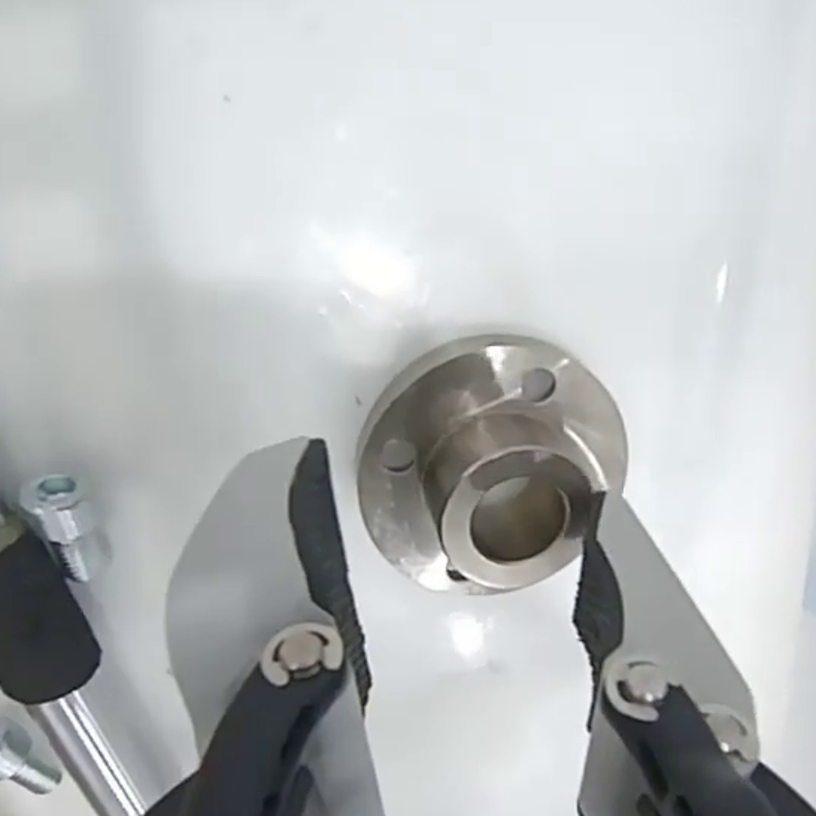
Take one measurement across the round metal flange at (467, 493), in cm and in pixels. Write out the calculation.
True size: about 5.5 cm
Edge pixels: (412, 578), (562, 350)
Size in pixels = sqrt((562 - 412)^2 + (578 - 350)^2) = 273 px
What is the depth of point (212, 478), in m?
0.142
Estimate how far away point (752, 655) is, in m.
0.199
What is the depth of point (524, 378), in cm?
13.6
